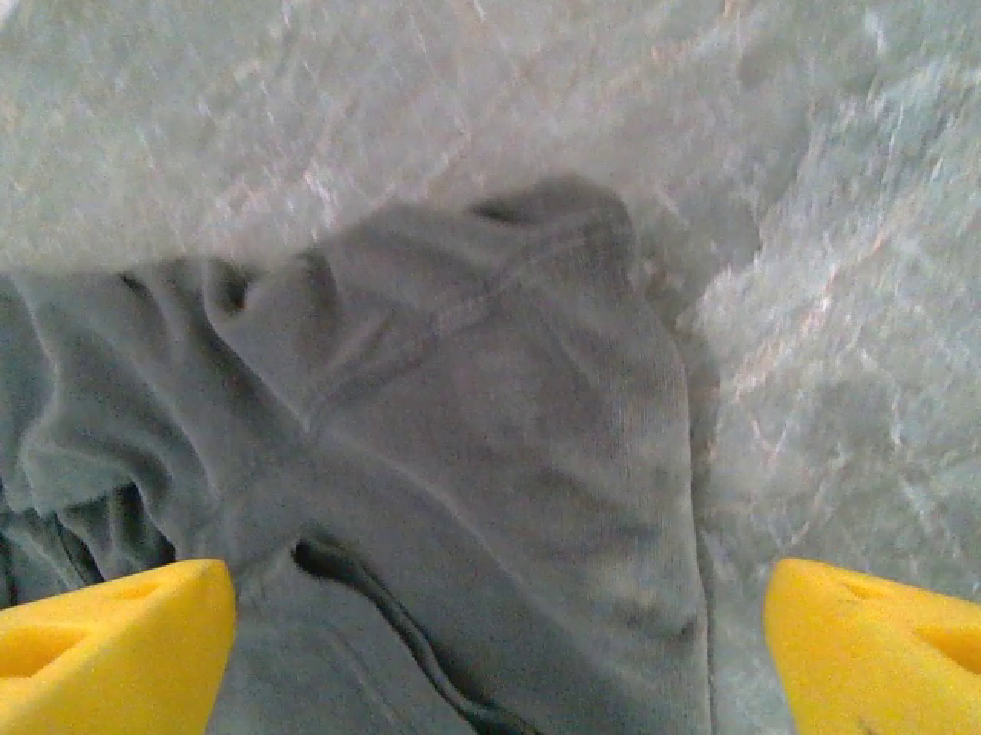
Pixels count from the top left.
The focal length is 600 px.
How much more forward travel do the fingers need to be level with the cloth near (x=417, y=424)? No need to be exact. -> Roughly 9 cm.
Looking at the image, is the cloth near (x=417, y=424) situated on the gripper's left or right? -> Left.
